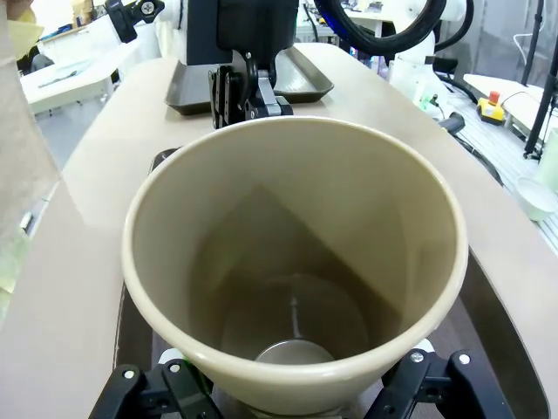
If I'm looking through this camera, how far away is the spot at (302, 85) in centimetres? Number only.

57.3

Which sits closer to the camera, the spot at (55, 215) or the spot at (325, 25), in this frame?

spot at (55, 215)

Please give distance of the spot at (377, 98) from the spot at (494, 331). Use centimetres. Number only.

46.6

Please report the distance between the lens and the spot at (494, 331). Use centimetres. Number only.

19.3

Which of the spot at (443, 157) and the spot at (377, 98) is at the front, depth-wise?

spot at (443, 157)

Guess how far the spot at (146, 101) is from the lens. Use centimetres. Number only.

54.8

